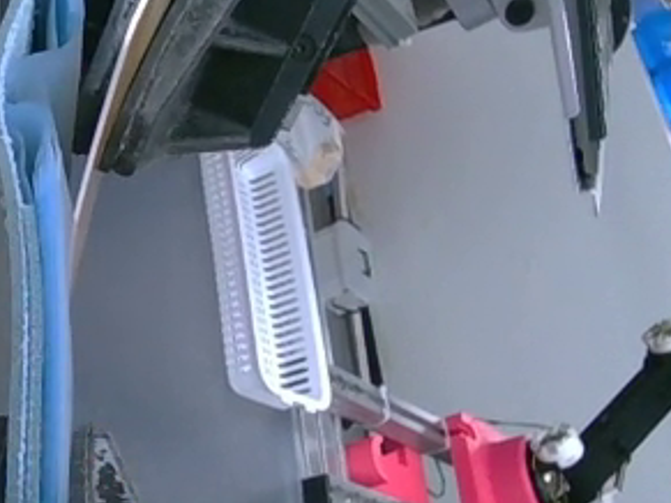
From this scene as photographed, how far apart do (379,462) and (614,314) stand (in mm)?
1841

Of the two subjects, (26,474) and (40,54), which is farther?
(40,54)

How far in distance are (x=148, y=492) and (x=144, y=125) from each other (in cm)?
56.4

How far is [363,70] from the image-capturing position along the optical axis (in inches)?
130.55

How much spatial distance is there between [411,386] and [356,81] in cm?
101.3

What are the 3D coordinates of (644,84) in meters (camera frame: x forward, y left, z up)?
(2.915, -0.798, 0.445)

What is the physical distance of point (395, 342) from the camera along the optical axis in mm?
2948

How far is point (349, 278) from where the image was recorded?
9.631 feet

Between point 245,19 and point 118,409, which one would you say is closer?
point 245,19

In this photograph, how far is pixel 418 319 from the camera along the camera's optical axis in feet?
9.640

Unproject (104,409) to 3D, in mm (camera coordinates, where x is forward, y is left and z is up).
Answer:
(681, 162, -111)

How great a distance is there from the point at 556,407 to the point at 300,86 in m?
2.525

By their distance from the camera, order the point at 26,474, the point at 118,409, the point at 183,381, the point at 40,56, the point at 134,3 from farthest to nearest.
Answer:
the point at 183,381 → the point at 118,409 → the point at 134,3 → the point at 40,56 → the point at 26,474

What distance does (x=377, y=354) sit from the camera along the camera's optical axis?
9.690 ft

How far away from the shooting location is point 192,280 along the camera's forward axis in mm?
844

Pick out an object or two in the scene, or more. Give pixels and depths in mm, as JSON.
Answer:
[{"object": "holder", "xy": [35, 271], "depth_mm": 108}]

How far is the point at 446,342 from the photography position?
2.880 m

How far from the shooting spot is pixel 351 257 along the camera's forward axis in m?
2.981
